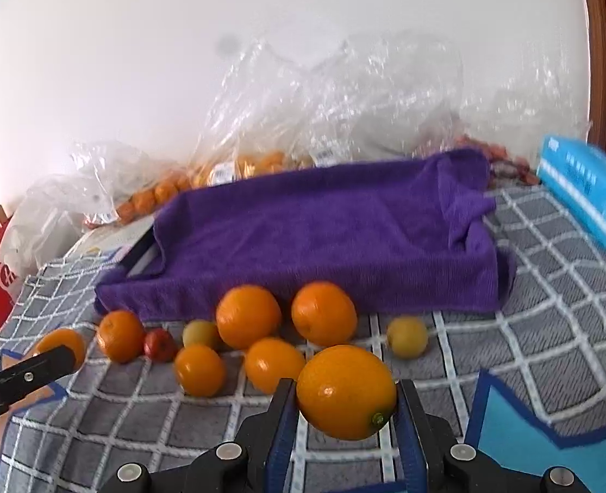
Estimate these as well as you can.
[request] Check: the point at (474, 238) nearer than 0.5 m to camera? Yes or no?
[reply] yes
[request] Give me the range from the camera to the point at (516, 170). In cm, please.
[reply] The depth of the point at (516, 170) is 35.4 cm.
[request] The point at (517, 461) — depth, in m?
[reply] The point at (517, 461) lies at roughly 0.105 m from the camera.
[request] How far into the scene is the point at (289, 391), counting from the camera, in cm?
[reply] From the viewpoint of this photo, the point at (289, 391) is 10.2 cm away.
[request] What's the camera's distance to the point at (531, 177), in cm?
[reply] The range from the camera to the point at (531, 177) is 34.4 cm.
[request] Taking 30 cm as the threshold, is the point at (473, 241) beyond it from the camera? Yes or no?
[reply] no
